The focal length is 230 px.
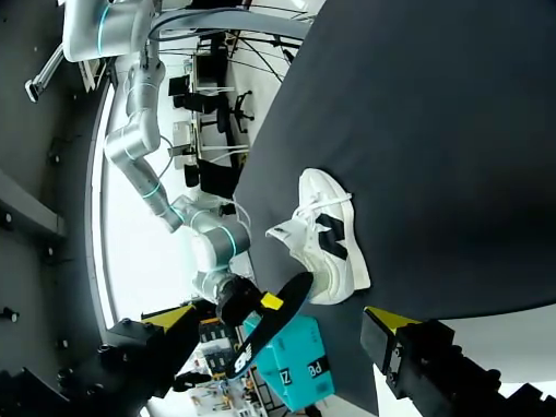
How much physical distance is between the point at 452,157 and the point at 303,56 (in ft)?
1.51

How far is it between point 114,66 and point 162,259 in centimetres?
427.7

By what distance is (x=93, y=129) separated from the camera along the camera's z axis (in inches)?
114.55

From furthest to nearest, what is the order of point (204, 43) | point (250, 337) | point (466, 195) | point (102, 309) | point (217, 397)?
point (204, 43)
point (217, 397)
point (102, 309)
point (250, 337)
point (466, 195)

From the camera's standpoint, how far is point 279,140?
2.335ft

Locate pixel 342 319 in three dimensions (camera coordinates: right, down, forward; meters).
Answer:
(0.161, 0.274, 0.511)

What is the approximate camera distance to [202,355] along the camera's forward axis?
2.69 metres

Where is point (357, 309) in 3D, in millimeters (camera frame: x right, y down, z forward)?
(177, 222, 455)

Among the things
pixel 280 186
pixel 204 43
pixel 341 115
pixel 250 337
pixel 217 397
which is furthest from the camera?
pixel 204 43

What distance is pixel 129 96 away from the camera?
62.1 centimetres

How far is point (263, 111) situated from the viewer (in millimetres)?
2802

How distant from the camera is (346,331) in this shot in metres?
0.50

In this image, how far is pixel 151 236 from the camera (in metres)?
3.11

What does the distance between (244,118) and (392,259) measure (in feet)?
11.82

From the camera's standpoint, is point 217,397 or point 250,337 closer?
point 250,337

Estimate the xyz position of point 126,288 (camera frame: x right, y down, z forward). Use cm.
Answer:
(-225.4, 114.2, 272.1)

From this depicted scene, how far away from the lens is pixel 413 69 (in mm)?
258

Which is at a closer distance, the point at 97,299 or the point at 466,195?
the point at 466,195

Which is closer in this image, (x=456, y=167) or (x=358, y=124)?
(x=456, y=167)

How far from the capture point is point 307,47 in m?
0.48

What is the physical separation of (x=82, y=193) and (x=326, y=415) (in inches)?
188.65

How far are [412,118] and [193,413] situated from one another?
4181 mm

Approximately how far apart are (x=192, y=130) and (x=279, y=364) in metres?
4.03
